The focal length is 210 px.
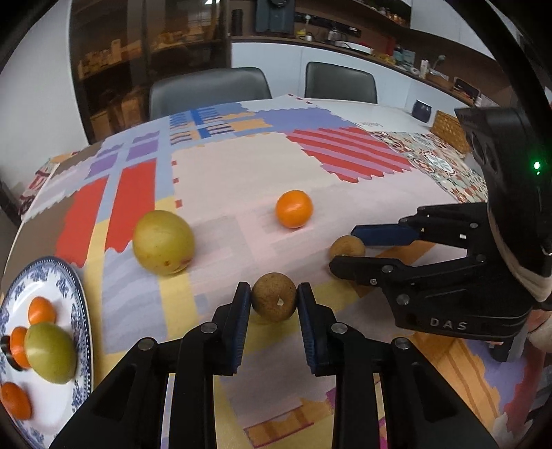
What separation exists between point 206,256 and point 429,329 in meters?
0.16

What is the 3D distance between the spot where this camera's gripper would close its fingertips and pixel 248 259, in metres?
0.04

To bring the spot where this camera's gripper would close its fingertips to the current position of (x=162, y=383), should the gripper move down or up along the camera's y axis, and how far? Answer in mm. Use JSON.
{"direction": "down", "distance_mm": 21}

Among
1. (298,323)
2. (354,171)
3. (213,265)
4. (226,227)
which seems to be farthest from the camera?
(354,171)

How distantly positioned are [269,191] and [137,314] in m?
0.17

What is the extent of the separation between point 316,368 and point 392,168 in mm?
320

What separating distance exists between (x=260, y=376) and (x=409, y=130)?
687 millimetres

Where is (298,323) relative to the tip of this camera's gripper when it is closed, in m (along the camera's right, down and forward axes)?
(0.017, 0.024, 0.003)

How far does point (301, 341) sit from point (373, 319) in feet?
0.18

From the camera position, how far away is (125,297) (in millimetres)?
134

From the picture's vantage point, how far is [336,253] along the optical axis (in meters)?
0.15

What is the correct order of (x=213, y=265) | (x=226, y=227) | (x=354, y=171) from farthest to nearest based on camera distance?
1. (x=354, y=171)
2. (x=226, y=227)
3. (x=213, y=265)

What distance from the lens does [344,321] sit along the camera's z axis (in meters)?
0.13

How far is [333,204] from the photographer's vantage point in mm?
215

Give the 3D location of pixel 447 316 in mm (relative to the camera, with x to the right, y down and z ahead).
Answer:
(78, 36, 65)

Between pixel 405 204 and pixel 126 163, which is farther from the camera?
pixel 126 163

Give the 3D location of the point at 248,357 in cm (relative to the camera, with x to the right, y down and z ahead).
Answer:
(-1.6, 7.6, 11.6)

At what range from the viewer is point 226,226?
0.19 m

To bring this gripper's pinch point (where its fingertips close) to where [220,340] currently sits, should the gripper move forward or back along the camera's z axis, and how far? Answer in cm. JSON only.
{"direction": "back", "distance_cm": 5.6}

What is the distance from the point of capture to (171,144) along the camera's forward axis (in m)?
0.31

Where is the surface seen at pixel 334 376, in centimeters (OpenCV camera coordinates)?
(3.9, 8.9, 10.8)

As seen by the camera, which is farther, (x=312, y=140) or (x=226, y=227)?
(x=312, y=140)

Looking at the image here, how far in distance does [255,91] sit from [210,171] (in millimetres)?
459

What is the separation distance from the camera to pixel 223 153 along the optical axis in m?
0.28

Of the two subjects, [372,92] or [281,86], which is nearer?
[372,92]

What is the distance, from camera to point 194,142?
0.31 m

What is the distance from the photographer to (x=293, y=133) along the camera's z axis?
1.124 ft
